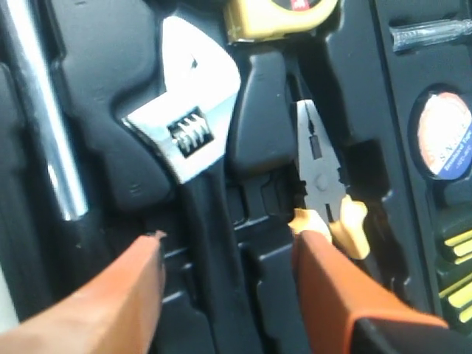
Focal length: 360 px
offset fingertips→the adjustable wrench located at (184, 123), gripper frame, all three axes Left by 1.8 cm; up by 3.7 cm; forward by 3.1 cm.
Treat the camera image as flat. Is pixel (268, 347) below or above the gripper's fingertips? Below.
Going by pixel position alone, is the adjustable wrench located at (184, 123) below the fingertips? No.
